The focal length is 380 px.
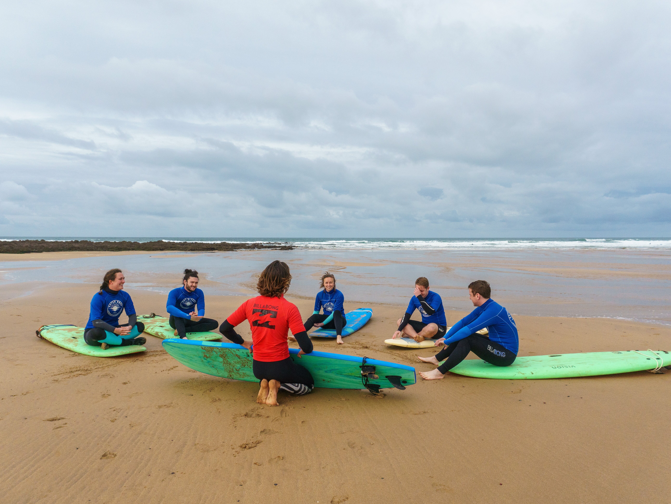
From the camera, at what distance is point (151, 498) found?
8.41ft

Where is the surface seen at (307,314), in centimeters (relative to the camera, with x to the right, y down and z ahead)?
(-65, 151, 903)

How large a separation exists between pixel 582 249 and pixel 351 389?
4226 centimetres

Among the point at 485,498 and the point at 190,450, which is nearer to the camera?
the point at 485,498

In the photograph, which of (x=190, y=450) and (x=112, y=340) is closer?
(x=190, y=450)

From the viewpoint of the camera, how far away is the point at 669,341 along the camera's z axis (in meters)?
6.11

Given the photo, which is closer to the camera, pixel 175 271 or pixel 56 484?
pixel 56 484

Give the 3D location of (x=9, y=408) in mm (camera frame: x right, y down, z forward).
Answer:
(-3223, 1548, 3874)

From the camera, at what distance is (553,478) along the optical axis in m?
2.70

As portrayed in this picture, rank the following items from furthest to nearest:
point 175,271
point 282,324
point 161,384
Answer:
point 175,271 > point 161,384 > point 282,324

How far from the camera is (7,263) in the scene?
22409 mm

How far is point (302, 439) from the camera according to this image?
3.26m

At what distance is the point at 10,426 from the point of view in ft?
11.5

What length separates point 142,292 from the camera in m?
12.1

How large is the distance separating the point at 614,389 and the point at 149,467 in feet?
15.8

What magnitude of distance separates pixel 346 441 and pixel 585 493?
177 centimetres

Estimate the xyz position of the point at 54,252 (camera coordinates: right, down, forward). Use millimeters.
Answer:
(-23929, 87, 33342)

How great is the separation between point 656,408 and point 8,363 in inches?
308

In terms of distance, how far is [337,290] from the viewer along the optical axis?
7069mm

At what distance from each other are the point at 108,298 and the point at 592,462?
6319mm

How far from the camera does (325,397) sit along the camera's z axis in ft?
13.4

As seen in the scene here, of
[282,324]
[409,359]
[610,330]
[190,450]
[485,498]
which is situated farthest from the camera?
[610,330]

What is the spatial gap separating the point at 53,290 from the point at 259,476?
12198 millimetres
